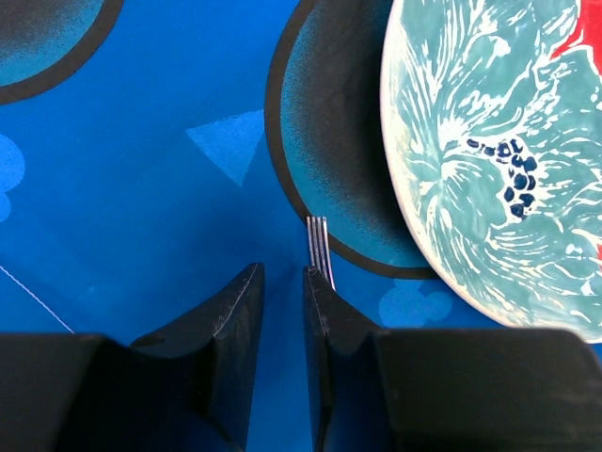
the spot at (392, 81) depth (from camera): 0.14 m.
proximity winner the spot at (442, 45) vs the spot at (214, 364): The spot at (214, 364).
the spot at (182, 222) depth from viewpoint: 0.16 m.
range to the spot at (442, 67): 0.15 m.
the spot at (127, 189) distance from viewpoint: 0.15 m.
the spot at (214, 364) / the spot at (127, 189) distance: 0.10 m.
the spot at (261, 48) observed depth: 0.15 m.
